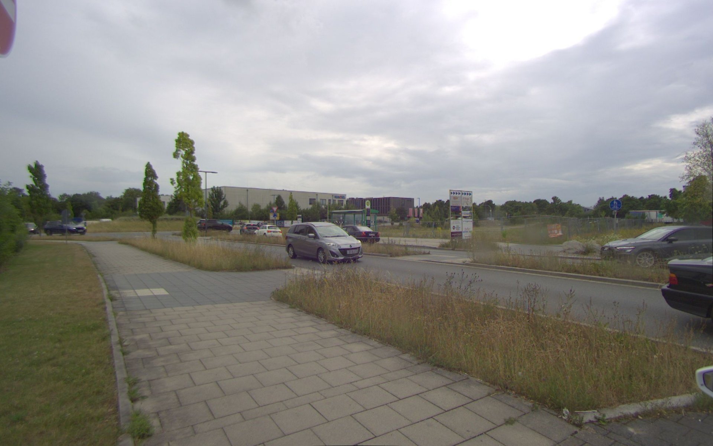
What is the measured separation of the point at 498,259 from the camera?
12.6 meters

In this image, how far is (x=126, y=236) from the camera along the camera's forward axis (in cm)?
2897

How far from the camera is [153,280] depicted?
9.25m

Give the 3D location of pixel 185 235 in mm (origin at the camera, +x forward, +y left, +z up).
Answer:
(18701, 8872, -487)

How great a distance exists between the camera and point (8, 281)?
8477mm

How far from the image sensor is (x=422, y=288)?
7761 millimetres

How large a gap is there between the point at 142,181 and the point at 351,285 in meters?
25.9

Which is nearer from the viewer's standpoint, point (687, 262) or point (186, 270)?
point (687, 262)

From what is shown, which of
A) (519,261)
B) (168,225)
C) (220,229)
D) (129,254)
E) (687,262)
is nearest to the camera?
(687,262)

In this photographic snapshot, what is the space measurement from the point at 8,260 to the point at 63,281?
7.57 metres

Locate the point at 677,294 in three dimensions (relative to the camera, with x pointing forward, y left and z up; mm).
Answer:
(5435, -4730, -990)

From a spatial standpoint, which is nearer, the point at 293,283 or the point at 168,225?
the point at 293,283

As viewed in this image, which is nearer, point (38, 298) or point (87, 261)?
point (38, 298)

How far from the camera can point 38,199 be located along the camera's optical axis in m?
36.7

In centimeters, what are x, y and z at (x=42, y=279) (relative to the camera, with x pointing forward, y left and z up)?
(876, 759, -123)

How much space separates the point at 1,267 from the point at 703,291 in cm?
1687

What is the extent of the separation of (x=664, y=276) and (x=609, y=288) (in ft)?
9.23

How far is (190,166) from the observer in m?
19.0

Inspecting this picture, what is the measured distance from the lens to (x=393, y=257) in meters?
15.1

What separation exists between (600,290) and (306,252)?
10642 mm

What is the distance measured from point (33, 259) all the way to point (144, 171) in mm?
15147

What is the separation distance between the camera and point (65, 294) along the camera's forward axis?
6.99 meters

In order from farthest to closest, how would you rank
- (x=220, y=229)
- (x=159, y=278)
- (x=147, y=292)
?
1. (x=220, y=229)
2. (x=159, y=278)
3. (x=147, y=292)
